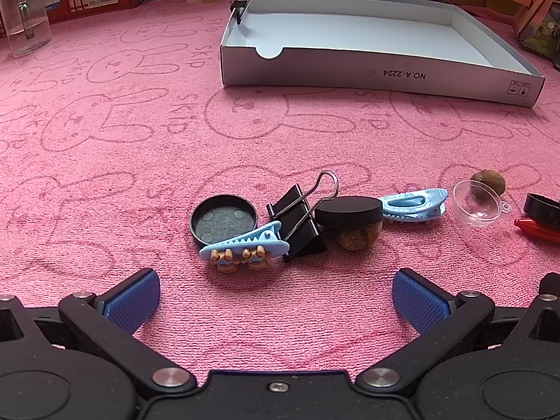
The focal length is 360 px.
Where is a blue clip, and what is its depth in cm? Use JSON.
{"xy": [420, 206], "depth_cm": 17.5}
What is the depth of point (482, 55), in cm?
36.6
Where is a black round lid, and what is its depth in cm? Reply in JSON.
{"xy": [340, 212], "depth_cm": 15.9}
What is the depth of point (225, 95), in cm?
27.3
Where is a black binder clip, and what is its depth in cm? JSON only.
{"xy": [292, 210], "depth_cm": 16.9}
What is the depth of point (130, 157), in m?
0.220
